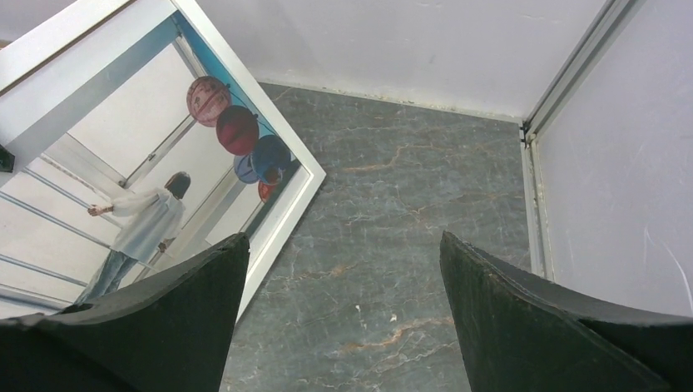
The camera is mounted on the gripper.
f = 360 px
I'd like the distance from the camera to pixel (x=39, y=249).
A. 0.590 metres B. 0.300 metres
B
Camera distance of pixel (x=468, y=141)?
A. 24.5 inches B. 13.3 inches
A
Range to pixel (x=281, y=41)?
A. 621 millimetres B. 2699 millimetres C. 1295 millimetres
A
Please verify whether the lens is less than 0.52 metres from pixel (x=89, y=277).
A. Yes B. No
A
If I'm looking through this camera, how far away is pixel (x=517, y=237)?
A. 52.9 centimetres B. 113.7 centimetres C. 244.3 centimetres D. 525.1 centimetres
A
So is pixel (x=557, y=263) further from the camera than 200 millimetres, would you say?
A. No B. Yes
B
